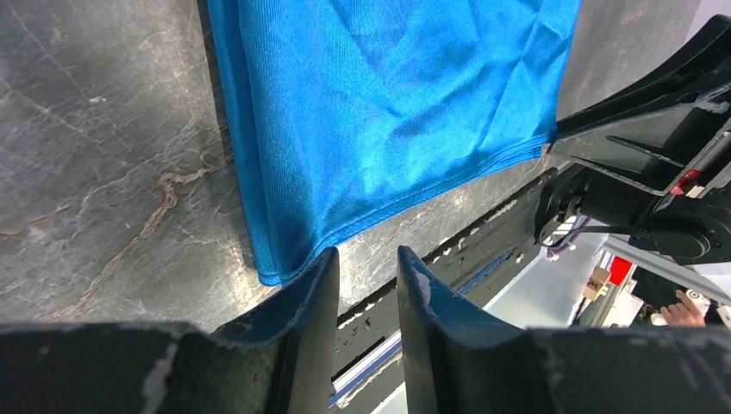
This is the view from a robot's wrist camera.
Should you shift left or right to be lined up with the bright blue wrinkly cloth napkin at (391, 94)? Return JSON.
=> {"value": "right"}
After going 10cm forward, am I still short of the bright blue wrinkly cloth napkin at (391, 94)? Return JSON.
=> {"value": false}
